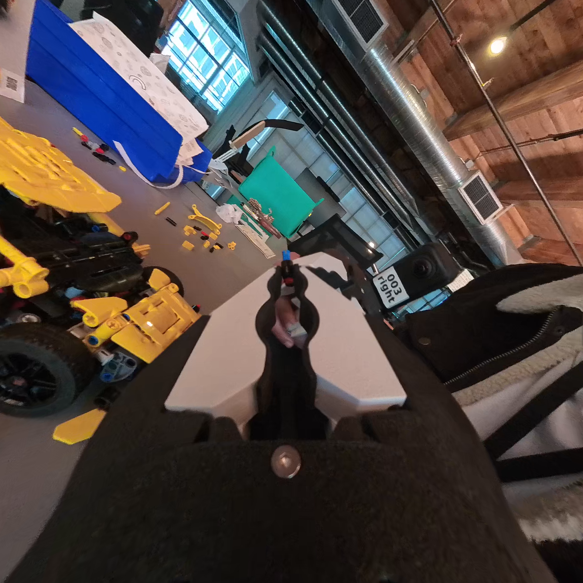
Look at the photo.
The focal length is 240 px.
Measured from the camera, is the surface at [157, 204] farther than the surface at [336, 435]? Reply YES or NO.
YES.
Given the surface at [208, 19] and the grey table seen at [220, 277], return the one closer to the camera.
The grey table seen at [220, 277] is nearer the lens.
Estimate the distance that separates the surface at [208, 19] and the grey table seen at [220, 277].
approx 723 centimeters
What's the z-distance of the surface at [89, 67] from the camera?
Estimated at 37 centimeters.
Along the viewing direction, how far away is the blue bin seen at [94, 88]?
The blue bin seen at [94, 88] sits about 39 centimeters away.
Is the surface at [15, 344] or the surface at [184, 317] the nearer one?
the surface at [15, 344]
